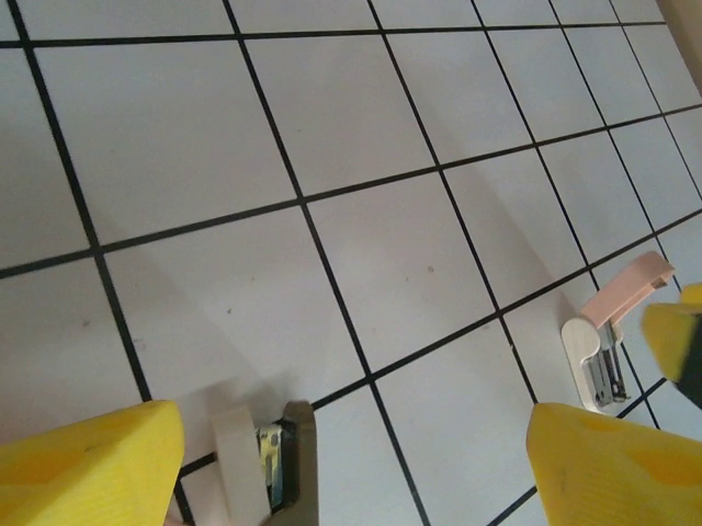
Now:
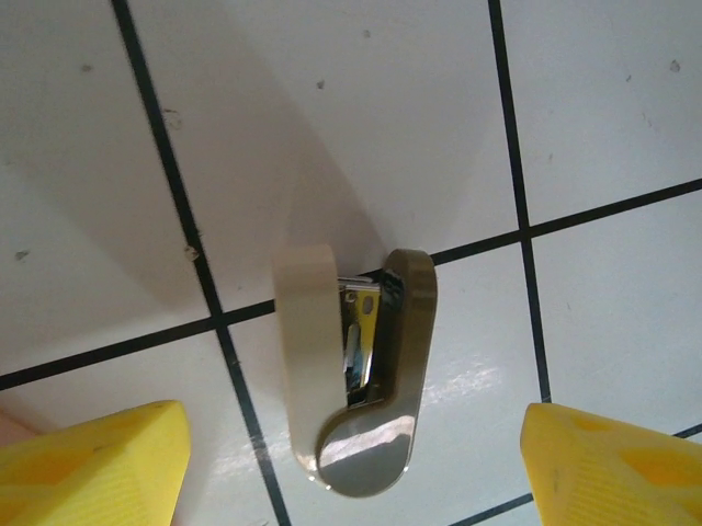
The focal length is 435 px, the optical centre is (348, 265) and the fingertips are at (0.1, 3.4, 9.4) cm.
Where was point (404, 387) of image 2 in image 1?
[306, 491]
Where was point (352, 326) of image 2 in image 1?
[267, 457]
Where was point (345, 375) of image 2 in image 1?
[267, 491]
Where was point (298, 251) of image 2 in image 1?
[226, 414]
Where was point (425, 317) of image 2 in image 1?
[310, 440]
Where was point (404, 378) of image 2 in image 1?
[304, 485]
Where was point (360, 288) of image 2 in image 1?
[268, 430]
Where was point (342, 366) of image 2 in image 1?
[264, 486]
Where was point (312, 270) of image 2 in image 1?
[237, 425]
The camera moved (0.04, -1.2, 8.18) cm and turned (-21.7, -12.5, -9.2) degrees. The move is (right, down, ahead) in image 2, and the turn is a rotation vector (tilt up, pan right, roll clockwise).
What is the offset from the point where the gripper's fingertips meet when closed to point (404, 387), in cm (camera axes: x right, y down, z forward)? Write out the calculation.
Same point in image 1: (306, 491)
Lens distortion: small
Corrected for the turn = (306, 491) rotated by (21.7, 12.5, 9.2) degrees = (382, 307)
Parallax in y = 307 - 387 = -80 px
Pixels from centre = 307 - 265 = 42 px
Depth = (focal length × move down - pixels from centre × move ahead) / parallax = (435 × (-1.2) - 42 × 8.18) / (-80) = (-522 - 343.56) / (-80) = -865.56 / (-80) = 10.8 cm
Right of the camera = (x - centre x) × depth / focal length = (404 - 348) × 10.8 / 435 = 1.4 cm
Down from the camera = (y - centre y) × depth / focal length = (387 - 265) × 10.8 / 435 = 3.0 cm
Offset = (right, down, depth) - fingertips = (1.4, 3.0, 10.8) - (0.1, 3.4, 9.4) = (1.3, -0.4, 1.4) cm
Between the fingers? maybe
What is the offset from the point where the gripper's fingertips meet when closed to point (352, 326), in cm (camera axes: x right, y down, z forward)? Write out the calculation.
Same point in image 1: (267, 457)
Lens distortion: small
Corrected for the turn = (267, 457) rotated by (21.7, 12.5, 9.2) degrees = (352, 273)
Parallax in y = 273 - 326 = -53 px
Pixels from centre = 273 - 265 = 8 px
Depth = (focal length × move down - pixels from centre × move ahead) / parallax = (435 × (-1.2) - 8 × 8.18) / (-53) = (-522 - 65.44) / (-53) = -587.44 / (-53) = 11.1 cm
Right of the camera = (x - centre x) × depth / focal length = (352 - 348) × 11.1 / 435 = 0.1 cm
Down from the camera = (y - centre y) × depth / focal length = (326 - 265) × 11.1 / 435 = 1.6 cm
Offset = (right, down, depth) - fingertips = (0.1, 1.6, 11.1) - (0.1, 3.4, 9.4) = (0.0, -1.8, 1.7) cm
Between the fingers? no
